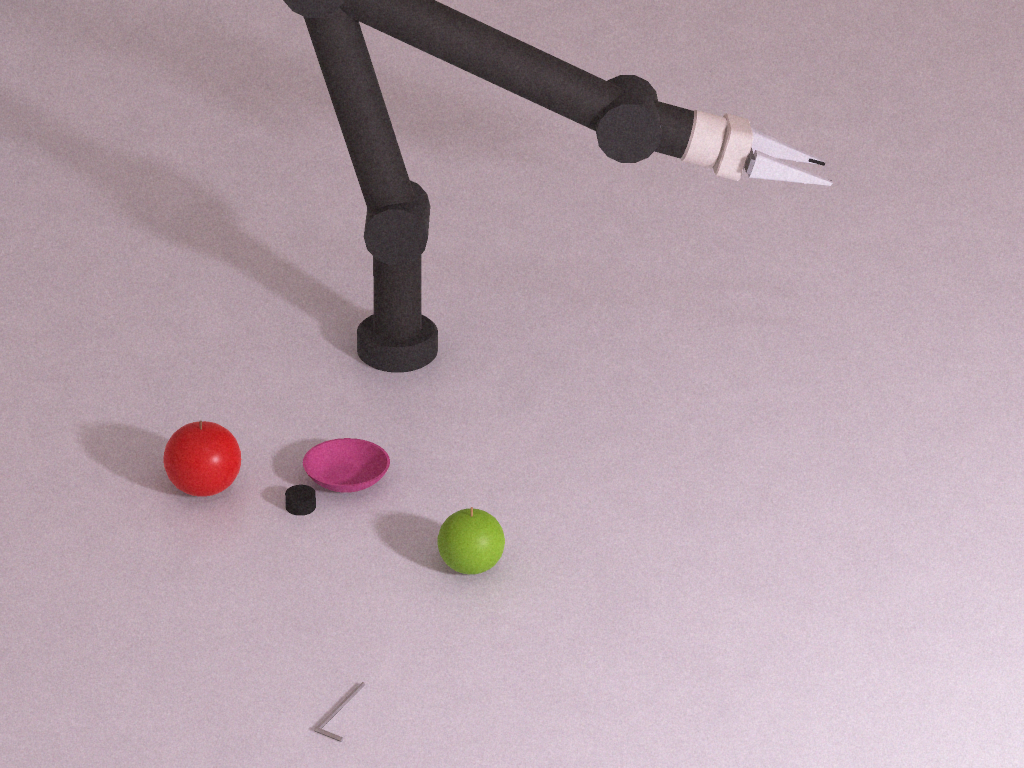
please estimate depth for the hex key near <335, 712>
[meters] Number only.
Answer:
2.32
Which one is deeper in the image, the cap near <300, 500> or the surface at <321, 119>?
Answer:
surface at <321, 119>
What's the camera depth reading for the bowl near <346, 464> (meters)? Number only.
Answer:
2.69
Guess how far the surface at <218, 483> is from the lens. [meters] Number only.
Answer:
2.60
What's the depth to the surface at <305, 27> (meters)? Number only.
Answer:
3.73
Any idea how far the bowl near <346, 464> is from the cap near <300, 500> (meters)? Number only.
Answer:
0.10
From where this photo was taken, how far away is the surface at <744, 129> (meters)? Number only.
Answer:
2.73
